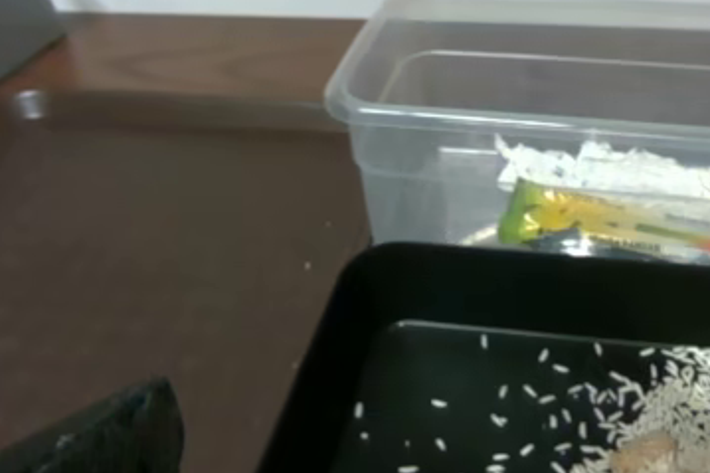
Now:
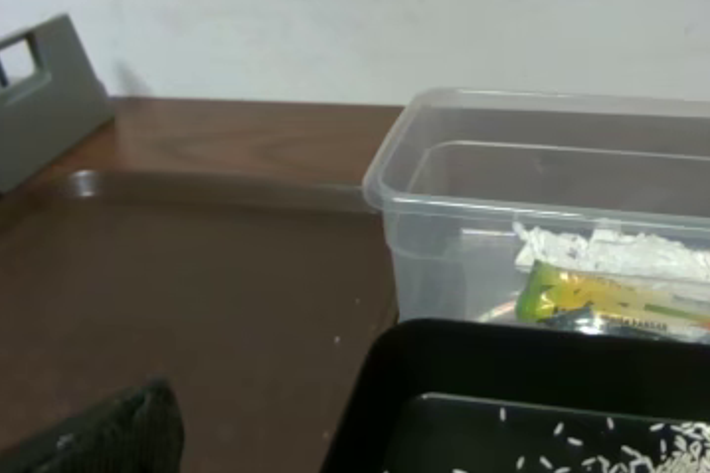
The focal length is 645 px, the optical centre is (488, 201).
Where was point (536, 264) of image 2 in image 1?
[520, 182]
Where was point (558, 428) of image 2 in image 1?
[543, 355]
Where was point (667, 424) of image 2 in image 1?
[657, 349]
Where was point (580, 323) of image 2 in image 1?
[567, 245]
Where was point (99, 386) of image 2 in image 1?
[52, 320]
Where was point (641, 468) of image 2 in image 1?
[631, 394]
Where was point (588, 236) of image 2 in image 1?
[575, 153]
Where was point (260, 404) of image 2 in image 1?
[225, 335]
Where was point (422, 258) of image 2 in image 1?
[396, 175]
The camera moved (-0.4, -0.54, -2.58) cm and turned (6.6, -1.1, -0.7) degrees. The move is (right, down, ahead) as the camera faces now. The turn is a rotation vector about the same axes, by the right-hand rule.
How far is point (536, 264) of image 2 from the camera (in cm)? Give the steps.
Same point in image 1: (520, 182)
Lens distortion: small
With the camera's turn undone = (520, 182) rotated by (-6.6, 1.1, 0.7) degrees = (532, 257)
Shift in y = 257 - 264 = -7 px, too small to triangulate
Estimated depth ≈ 28.8 cm
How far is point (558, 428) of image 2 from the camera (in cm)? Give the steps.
Same point in image 1: (543, 355)
Lens distortion: small
With the camera's turn undone = (543, 355) rotated by (-6.6, 1.1, 0.7) degrees = (555, 437)
Shift in y = 437 - 428 = 9 px, too small to triangulate
Estimated depth ≈ 30.1 cm
